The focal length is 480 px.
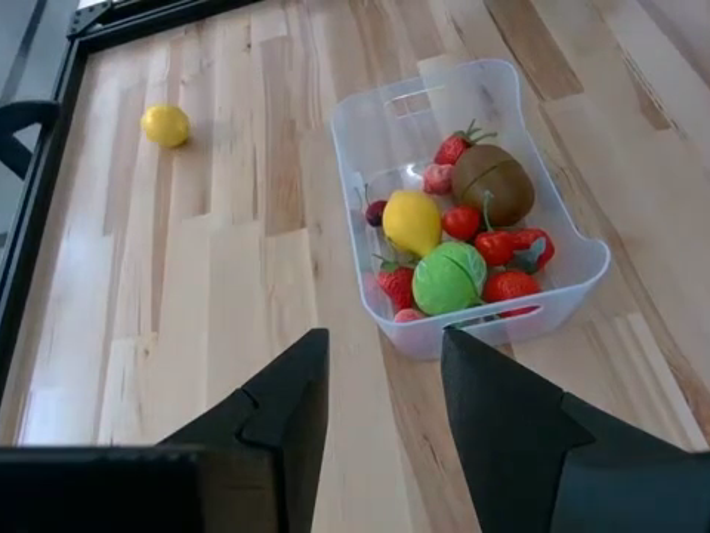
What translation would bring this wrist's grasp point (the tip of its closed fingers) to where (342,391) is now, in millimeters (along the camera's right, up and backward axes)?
(-18, -66, -221)

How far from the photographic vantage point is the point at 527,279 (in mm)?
305

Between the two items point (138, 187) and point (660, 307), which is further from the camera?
point (138, 187)

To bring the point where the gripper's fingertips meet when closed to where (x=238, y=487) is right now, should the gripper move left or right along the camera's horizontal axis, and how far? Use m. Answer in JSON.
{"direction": "left", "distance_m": 0.020}

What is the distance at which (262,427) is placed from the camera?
62 mm

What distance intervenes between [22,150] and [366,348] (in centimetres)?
48.2

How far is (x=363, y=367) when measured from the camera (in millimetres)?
336

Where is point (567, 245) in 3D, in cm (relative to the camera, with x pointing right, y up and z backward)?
(15.5, 1.6, -35.0)

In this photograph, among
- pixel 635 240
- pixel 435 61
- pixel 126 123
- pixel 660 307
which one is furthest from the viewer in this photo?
pixel 126 123

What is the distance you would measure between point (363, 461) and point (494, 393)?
25.0 cm

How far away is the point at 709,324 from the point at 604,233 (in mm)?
88

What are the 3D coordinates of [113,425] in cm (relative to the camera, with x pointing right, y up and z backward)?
(-18.1, -11.9, -35.3)

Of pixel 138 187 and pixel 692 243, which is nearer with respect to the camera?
pixel 692 243

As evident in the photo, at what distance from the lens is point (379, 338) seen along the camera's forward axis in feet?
1.131

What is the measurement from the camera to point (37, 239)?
465mm

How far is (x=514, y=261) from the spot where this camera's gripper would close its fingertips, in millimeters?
232

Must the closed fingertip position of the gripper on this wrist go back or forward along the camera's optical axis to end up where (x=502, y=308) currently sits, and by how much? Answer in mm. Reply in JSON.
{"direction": "forward", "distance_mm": 164}

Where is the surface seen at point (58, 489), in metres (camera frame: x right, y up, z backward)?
(-0.022, -0.017, -0.035)

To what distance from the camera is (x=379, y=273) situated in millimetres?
353

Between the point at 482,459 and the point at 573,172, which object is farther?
the point at 573,172

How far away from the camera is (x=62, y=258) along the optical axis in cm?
45.0

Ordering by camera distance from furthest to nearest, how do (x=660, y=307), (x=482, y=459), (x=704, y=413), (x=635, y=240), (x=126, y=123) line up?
(x=126, y=123), (x=635, y=240), (x=660, y=307), (x=704, y=413), (x=482, y=459)

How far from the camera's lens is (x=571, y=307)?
28.5 centimetres

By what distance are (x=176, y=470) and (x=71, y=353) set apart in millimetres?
427

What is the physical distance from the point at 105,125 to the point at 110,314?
254 mm

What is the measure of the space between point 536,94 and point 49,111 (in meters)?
0.515

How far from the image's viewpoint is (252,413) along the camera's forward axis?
0.066m
